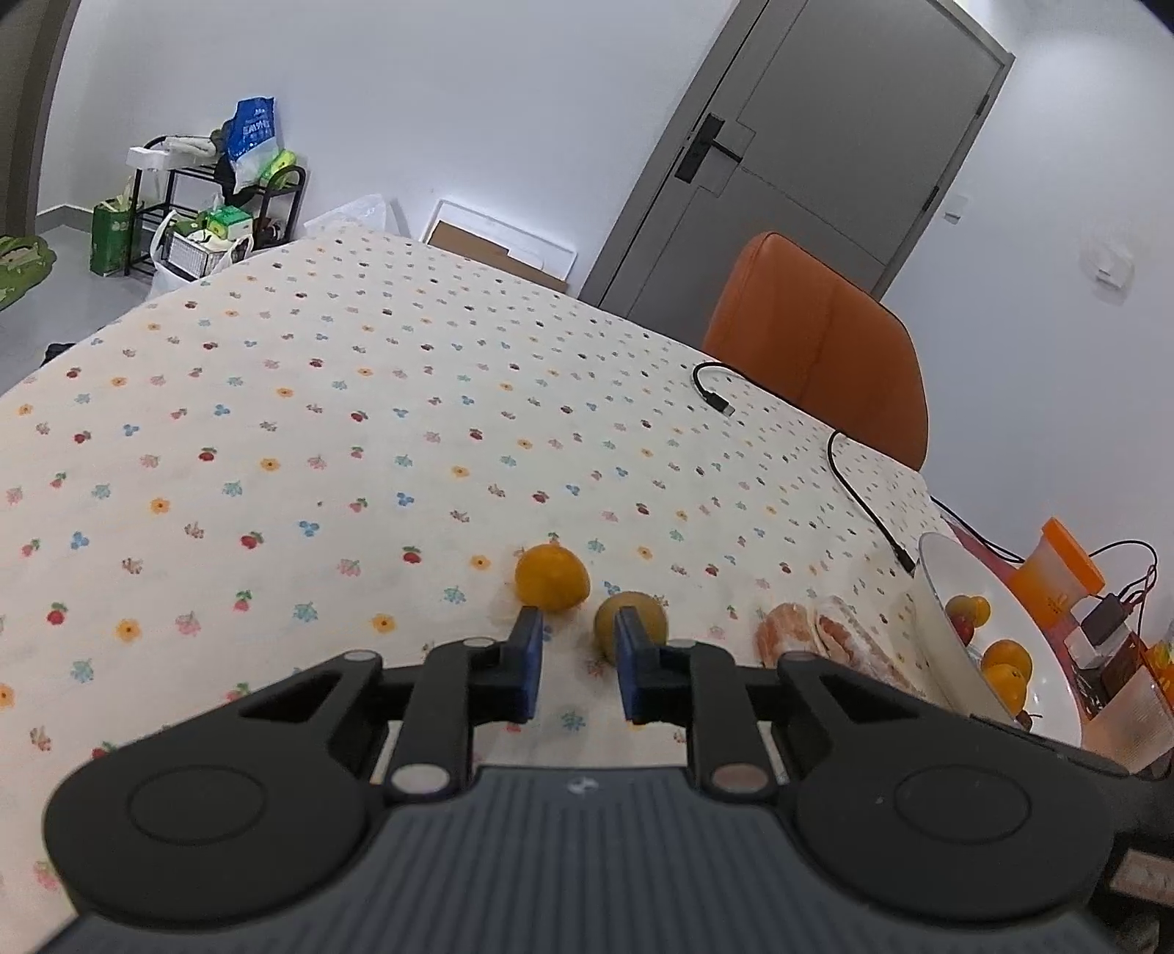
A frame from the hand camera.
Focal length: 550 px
If someone blew on the orange-lidded jar from the side facing the middle of the photo, which way would it drift in the image, right or left? Answer: right
If a depth image from this camera shows near things brighter, would the orange-lidded jar appear darker than the small orange fruit located at [552, 581]? Answer: yes
If this photo were placed immediately to the left of another photo, would the orange-lidded jar be closer to the join than to this photo's outer edge? Answer: yes
Would it be wrong to say the part of the bowl located at [947, 568] is in the right half of the picture? Answer: no
A person stands in front of the camera, facing it. Which of their hands, right or left, is farther from the bowl located at [947, 568]? Answer: right
